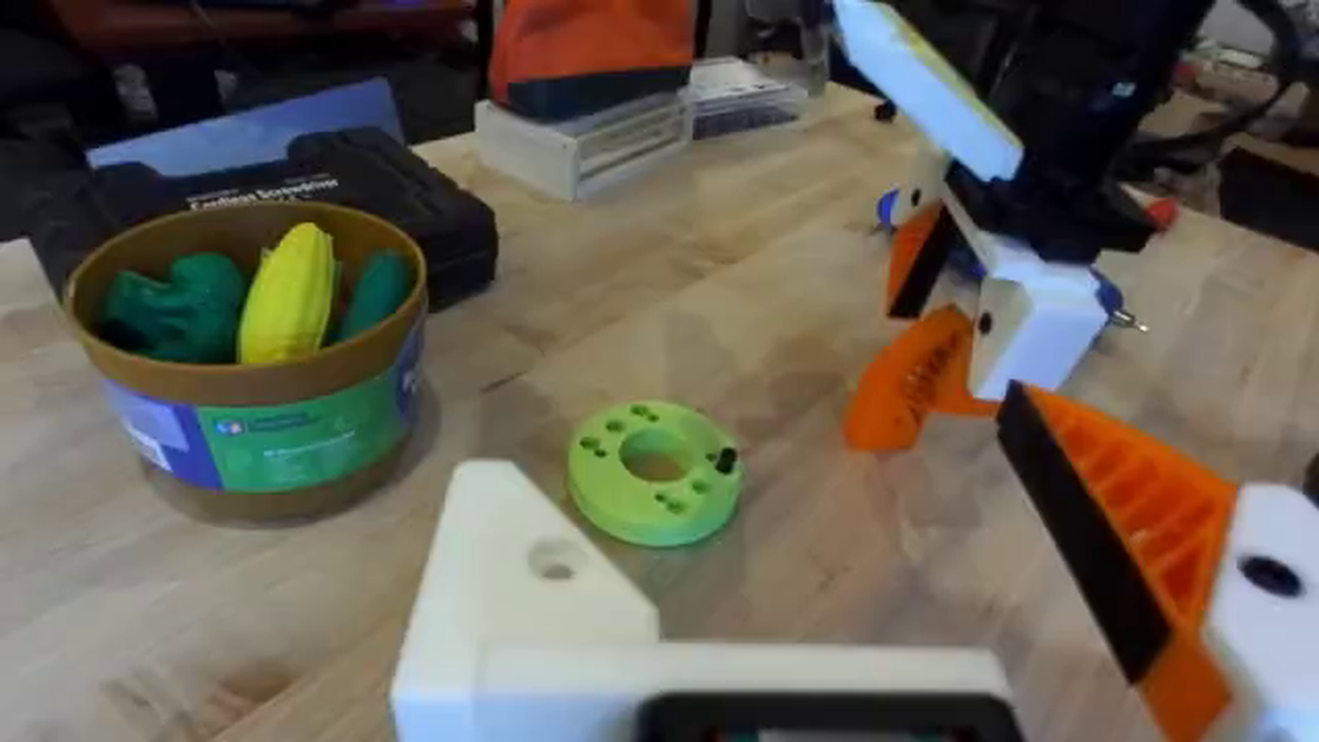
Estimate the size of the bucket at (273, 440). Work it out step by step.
True span ≈ 15.2 cm
Opposite edges: (245, 205), (245, 522)
Span in pixels = 522 − 205 = 317 px
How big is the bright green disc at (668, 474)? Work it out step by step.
True span ≈ 8.6 cm
Opposite edges: (569, 474), (742, 474)
Span in pixels = 742 − 569 = 173 px
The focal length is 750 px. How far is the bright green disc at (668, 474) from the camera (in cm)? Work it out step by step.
Depth = focal length × true span / span in pixels = 750 × 8.6 / 173 = 37.3 cm
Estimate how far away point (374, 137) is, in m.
0.541
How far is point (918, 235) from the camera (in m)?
0.399
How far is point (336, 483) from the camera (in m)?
0.336
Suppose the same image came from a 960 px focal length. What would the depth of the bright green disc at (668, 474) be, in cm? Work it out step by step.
Depth = focal length × true span / span in pixels = 960 × 8.6 / 173 = 47.7 cm
